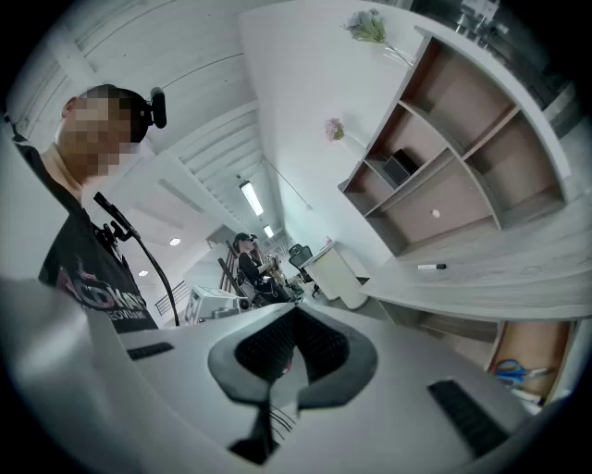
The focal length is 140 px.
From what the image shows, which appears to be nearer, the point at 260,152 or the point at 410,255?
the point at 410,255

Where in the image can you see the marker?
(431,267)

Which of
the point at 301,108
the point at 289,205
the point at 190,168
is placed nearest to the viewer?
the point at 301,108

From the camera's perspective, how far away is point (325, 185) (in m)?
1.188

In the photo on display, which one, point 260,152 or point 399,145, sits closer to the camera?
point 399,145

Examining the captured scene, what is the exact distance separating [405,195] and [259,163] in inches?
81.15

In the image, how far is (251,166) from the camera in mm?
1963

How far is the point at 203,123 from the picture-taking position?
1024 mm

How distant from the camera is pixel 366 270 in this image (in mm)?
1452

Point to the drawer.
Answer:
(533, 352)

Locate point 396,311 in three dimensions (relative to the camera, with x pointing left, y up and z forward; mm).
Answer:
(-550, -411, 613)

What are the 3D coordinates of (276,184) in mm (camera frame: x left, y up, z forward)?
(338, 886, 2288)

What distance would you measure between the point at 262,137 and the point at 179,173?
1094 mm

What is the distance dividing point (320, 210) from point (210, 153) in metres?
1.502

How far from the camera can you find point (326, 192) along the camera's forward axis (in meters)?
1.244

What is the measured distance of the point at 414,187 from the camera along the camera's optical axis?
0.490 metres

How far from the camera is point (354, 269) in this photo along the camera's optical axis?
171.2 cm

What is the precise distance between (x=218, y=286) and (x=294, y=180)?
3031mm

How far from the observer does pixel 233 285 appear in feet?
11.601
